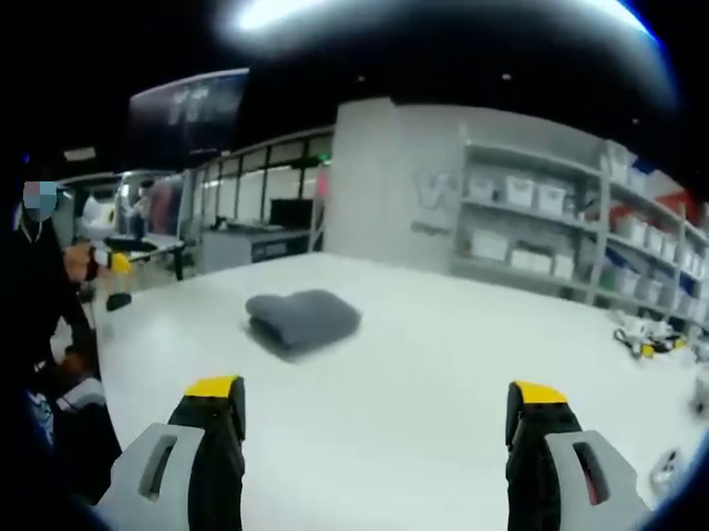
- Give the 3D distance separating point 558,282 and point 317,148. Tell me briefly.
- Best guess: 4.11 meters.
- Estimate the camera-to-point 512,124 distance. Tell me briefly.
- Somewhere near 1.97 meters.
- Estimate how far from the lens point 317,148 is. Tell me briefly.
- That's 3.70 meters.
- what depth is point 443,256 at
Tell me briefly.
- Maybe 2.67 meters.
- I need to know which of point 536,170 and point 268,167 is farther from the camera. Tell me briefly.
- The farther one is point 268,167.
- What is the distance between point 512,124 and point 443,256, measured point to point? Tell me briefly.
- They're about 1.91 meters apart.
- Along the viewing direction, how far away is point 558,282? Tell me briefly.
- Around 1.72 meters.
